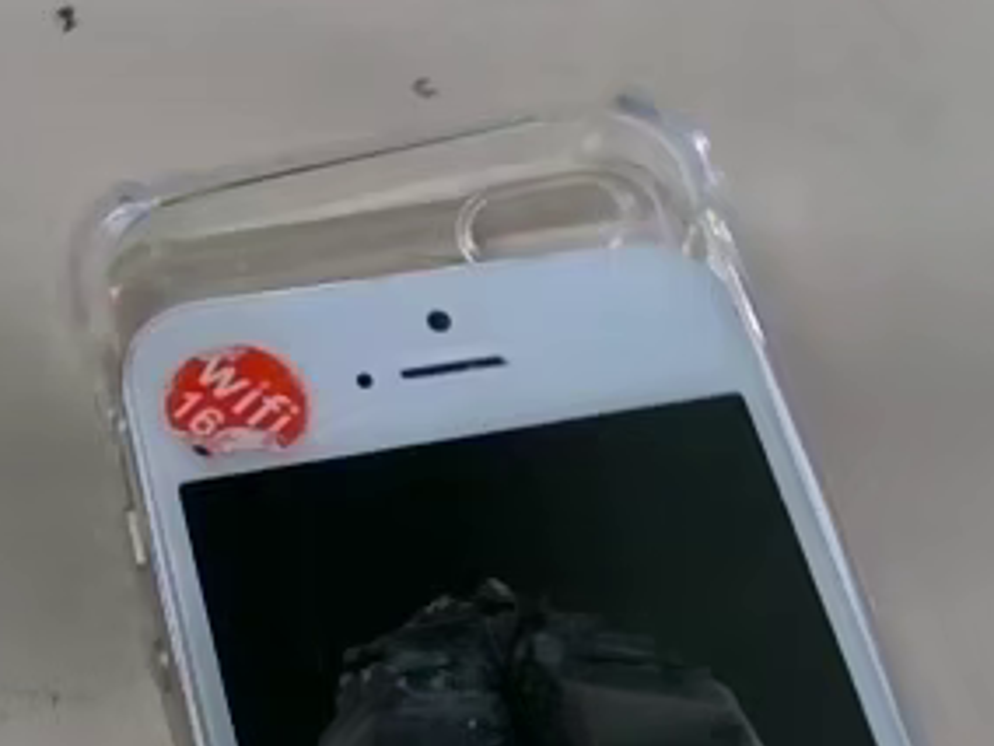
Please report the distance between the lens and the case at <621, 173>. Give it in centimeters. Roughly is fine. 14 cm
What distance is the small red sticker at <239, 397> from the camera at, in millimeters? 120 mm
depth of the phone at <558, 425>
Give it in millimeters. 124 mm
